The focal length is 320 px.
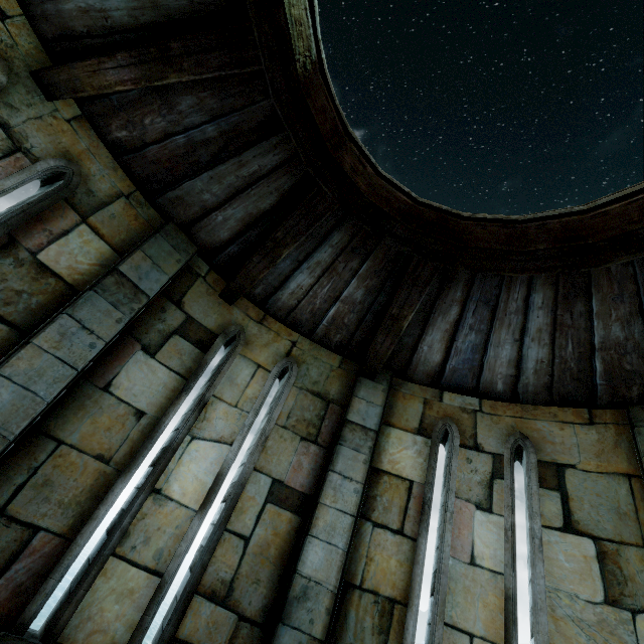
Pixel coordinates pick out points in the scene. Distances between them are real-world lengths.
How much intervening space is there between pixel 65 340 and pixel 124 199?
6.06ft

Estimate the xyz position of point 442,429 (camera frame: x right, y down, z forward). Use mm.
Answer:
(1730, 1542, 4633)

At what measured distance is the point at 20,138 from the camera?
121 inches

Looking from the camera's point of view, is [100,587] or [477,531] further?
[477,531]

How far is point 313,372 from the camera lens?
16.4 feet

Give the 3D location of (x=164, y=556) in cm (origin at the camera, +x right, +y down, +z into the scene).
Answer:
(-161, 241, 330)

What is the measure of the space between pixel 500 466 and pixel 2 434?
209 inches

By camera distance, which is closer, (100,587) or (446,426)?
(100,587)

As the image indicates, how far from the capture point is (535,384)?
421 centimetres

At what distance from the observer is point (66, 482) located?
122 inches

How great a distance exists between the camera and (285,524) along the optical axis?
3.80 meters

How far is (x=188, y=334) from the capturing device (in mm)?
4293

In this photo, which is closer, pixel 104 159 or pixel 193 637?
pixel 193 637

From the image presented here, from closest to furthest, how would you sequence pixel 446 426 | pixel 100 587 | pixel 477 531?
pixel 100 587 < pixel 477 531 < pixel 446 426

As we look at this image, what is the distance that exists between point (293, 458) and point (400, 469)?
145cm

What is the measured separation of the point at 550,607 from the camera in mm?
3162

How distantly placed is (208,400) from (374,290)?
2.53 metres

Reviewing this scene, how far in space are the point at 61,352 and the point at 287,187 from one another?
279cm

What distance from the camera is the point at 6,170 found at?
3010mm

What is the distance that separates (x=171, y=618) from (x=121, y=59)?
506cm

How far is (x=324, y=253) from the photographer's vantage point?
380cm

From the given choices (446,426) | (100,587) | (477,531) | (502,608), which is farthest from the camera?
(446,426)

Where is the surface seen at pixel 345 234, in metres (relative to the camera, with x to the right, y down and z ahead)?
(0.26, -0.95, 3.51)
